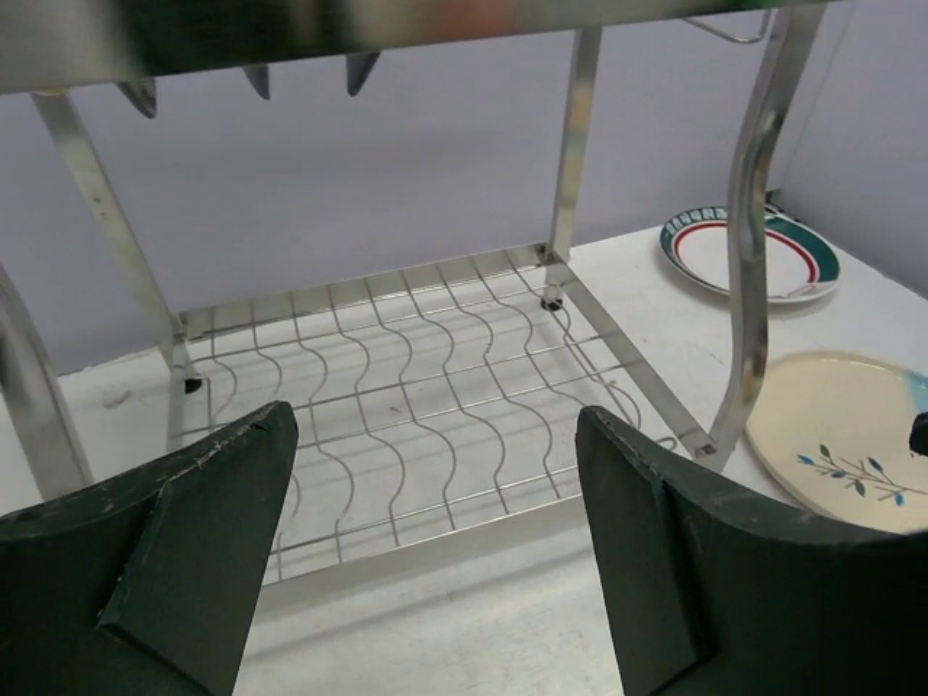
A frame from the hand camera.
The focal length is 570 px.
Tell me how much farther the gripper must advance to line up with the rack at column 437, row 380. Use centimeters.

24.2 centimeters.

